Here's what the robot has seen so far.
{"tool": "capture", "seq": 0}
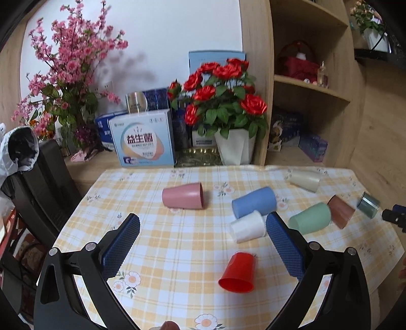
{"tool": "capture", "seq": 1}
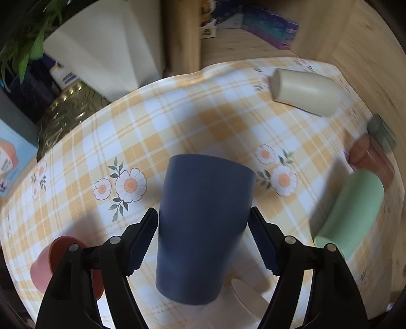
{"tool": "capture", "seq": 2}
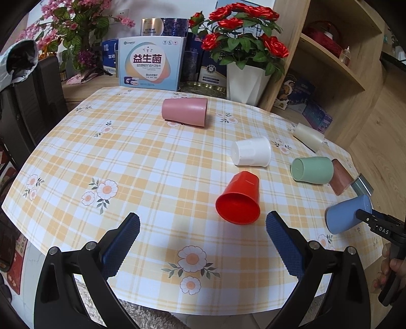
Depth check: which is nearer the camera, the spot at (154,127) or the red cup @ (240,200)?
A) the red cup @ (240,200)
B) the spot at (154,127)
A) the red cup @ (240,200)
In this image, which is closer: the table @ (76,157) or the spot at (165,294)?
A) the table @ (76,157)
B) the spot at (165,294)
B) the spot at (165,294)
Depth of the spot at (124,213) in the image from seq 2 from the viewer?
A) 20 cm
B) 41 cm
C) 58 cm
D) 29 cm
A) 20 cm
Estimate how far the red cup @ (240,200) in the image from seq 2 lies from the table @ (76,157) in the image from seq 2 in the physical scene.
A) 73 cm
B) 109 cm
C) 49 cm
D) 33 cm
D) 33 cm
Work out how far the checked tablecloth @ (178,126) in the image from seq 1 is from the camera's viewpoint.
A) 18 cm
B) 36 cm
A) 18 cm
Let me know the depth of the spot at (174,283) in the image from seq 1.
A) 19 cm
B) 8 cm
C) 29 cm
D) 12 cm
B) 8 cm
